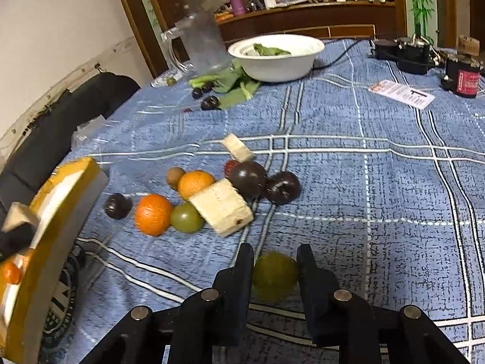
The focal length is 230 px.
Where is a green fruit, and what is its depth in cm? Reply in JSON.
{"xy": [186, 219], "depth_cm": 16.7}
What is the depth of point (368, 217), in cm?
15.1
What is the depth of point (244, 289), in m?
0.085
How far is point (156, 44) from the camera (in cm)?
120.2
